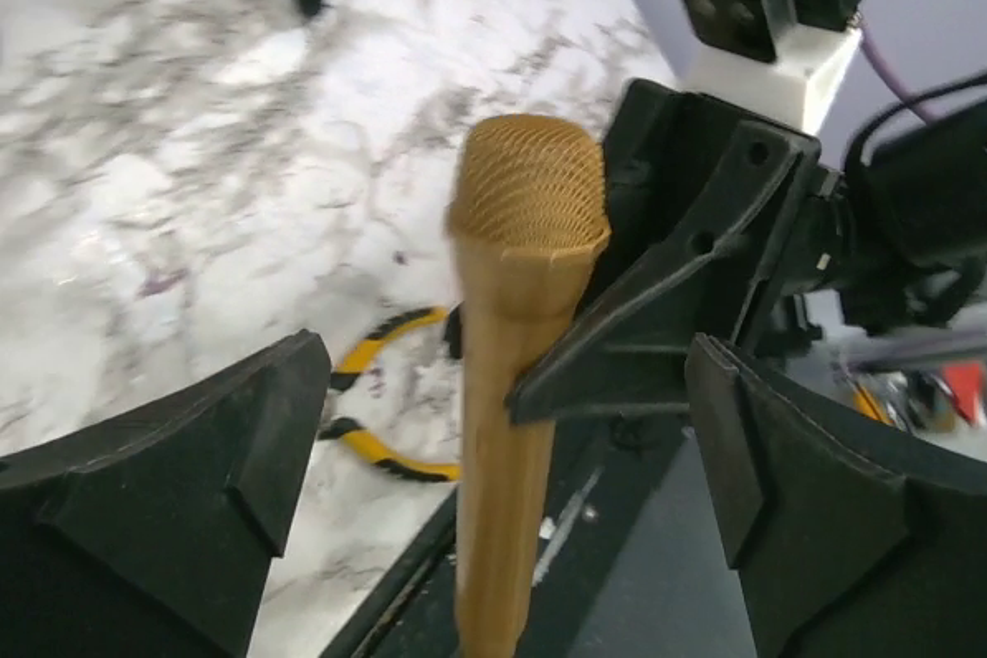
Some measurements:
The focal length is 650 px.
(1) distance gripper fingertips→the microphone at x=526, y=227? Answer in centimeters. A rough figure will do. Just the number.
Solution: 4
